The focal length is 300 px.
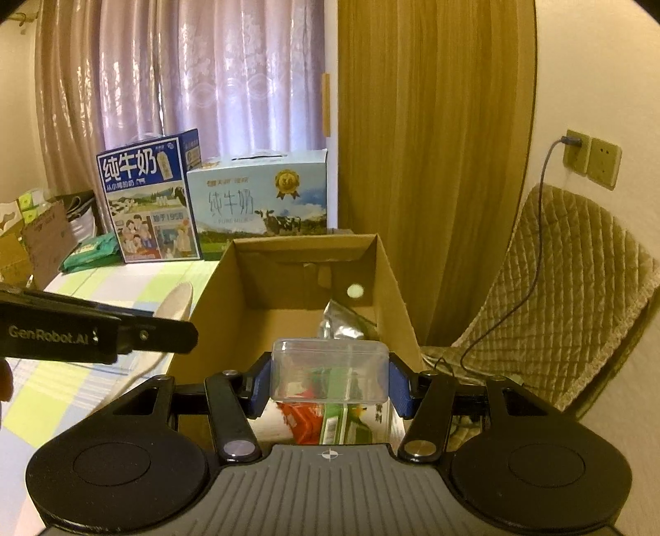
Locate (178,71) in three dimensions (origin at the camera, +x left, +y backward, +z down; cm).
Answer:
(73.8, -111.5, -104.7)

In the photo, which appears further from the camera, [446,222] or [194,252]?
[446,222]

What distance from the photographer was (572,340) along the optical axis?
44.4cm

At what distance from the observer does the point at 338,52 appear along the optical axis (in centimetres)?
51.6

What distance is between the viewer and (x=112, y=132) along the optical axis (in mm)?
1216

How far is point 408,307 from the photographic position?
91.0 centimetres

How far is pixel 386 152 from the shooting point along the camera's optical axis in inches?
25.40

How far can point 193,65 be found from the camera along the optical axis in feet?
3.642

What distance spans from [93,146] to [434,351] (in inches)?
74.93

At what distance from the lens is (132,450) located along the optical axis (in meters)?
0.048

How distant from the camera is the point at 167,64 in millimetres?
1070

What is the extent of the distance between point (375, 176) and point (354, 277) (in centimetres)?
32.9

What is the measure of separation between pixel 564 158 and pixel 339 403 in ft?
2.409

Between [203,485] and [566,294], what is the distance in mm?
654

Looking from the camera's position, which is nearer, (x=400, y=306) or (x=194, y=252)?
(x=400, y=306)

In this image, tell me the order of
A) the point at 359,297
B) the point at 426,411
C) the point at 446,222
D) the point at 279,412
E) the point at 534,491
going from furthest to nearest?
the point at 446,222 → the point at 359,297 → the point at 279,412 → the point at 426,411 → the point at 534,491

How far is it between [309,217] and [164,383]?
0.525 m

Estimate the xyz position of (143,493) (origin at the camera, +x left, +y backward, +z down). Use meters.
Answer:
(0.033, -0.038, 0.037)

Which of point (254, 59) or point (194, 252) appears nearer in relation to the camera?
point (194, 252)

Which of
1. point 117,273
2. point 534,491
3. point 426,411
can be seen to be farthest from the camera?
point 117,273

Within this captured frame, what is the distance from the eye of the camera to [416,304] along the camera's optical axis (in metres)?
0.903

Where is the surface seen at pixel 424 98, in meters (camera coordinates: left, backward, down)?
(-0.213, -0.573, -0.414)

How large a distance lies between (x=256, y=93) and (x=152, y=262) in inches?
40.63
